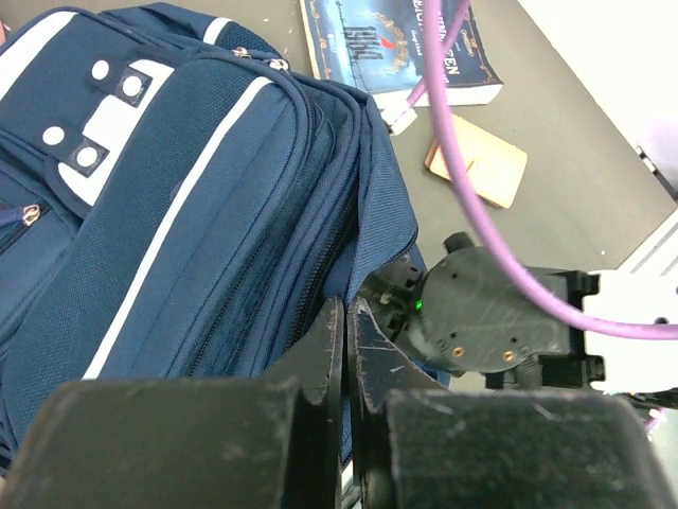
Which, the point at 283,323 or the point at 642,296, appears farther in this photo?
the point at 642,296

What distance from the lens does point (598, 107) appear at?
544mm

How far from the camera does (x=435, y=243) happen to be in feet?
1.483

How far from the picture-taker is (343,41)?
0.455 m

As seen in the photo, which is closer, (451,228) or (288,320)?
(288,320)

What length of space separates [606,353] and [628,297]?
0.031m

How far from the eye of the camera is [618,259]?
503mm

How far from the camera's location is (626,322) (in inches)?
7.41

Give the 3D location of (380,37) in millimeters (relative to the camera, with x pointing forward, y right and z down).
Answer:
(468, 41, -247)

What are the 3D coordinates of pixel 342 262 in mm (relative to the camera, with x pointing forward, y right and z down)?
(165, -1, 3)

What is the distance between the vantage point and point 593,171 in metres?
0.521

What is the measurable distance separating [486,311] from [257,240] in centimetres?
10.4

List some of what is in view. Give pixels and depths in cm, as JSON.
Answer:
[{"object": "tan card", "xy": [477, 161], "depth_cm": 46.5}]

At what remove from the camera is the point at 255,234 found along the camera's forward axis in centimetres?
16.6

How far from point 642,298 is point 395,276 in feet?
0.420

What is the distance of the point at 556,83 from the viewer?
536 millimetres

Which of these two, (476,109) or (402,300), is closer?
(402,300)

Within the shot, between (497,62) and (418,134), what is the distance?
6.26 inches
